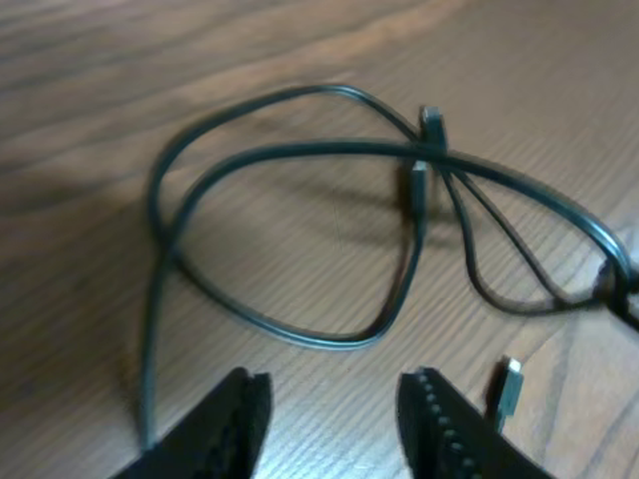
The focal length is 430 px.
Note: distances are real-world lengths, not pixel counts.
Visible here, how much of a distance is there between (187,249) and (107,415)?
0.07 m

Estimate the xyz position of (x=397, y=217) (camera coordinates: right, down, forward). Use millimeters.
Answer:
(39, -11, 214)

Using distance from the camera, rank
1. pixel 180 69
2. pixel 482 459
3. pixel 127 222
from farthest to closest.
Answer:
pixel 180 69
pixel 127 222
pixel 482 459

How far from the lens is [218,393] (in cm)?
8.0

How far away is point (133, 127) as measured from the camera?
179mm

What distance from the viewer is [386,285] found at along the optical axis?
7.95 inches

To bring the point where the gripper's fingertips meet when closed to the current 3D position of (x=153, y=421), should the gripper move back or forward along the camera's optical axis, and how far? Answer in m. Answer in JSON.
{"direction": "forward", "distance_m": 0.060}

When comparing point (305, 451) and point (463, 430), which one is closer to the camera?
point (463, 430)

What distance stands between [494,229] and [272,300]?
5.17 inches

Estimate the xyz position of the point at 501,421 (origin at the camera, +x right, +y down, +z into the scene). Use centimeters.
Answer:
(8.8, 8.8, 20.5)

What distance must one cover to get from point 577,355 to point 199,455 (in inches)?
9.38

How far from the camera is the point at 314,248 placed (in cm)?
19.4

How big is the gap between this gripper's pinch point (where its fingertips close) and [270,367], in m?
0.08

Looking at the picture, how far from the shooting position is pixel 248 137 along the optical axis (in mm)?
196

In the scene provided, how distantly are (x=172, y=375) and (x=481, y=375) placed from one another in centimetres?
14.2

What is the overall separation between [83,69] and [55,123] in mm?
26

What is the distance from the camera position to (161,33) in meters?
0.19

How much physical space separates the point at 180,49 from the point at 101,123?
0.05m

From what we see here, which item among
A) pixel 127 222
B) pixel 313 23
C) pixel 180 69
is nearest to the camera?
pixel 127 222

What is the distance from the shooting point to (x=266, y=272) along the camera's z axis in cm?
18.3

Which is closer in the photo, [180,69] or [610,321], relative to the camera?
[180,69]

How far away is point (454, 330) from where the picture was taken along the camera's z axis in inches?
8.24

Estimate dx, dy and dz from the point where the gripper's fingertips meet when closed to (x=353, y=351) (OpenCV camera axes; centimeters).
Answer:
(1.2, 1.5, 9.3)

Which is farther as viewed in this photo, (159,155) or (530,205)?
(530,205)

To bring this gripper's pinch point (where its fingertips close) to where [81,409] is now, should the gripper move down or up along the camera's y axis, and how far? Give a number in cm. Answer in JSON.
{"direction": "down", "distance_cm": 2.4}

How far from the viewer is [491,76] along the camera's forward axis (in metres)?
0.27

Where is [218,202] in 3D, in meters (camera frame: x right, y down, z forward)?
(-0.042, -0.015, 0.183)
